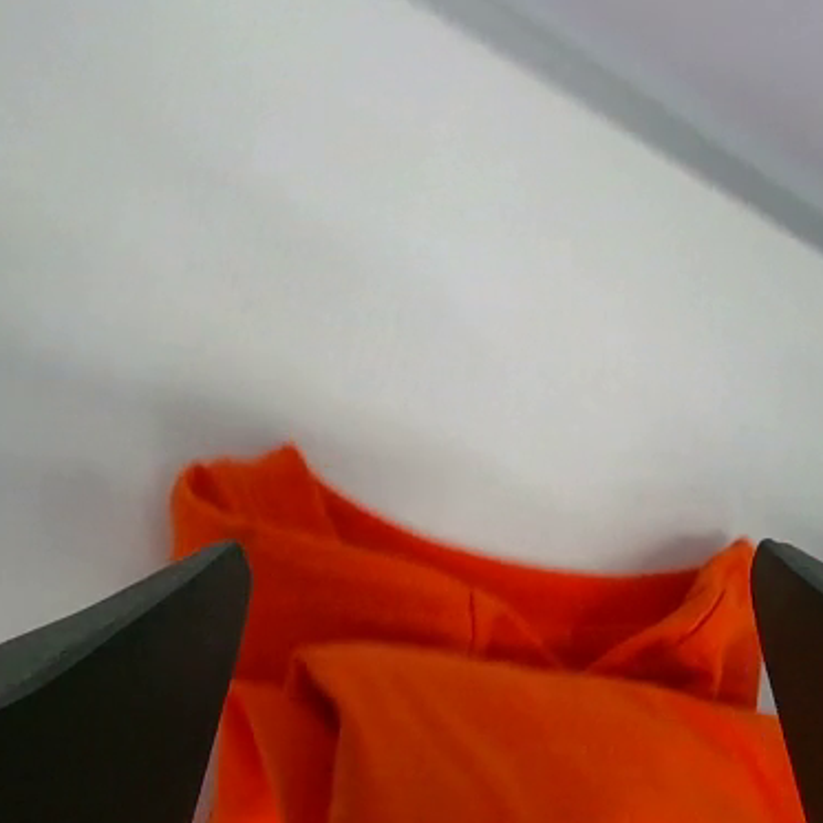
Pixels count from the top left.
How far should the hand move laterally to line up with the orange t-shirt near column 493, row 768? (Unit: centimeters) 0.1 centimeters to the left.
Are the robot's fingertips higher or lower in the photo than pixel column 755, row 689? Higher.
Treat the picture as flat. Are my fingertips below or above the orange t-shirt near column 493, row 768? Above.
